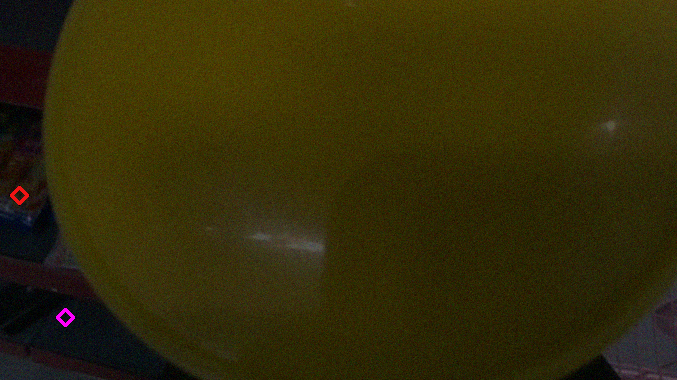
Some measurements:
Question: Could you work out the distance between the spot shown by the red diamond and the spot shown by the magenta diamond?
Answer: 46.3 cm

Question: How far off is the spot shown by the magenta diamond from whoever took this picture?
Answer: 105.2 cm

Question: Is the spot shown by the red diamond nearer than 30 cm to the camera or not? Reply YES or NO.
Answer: NO

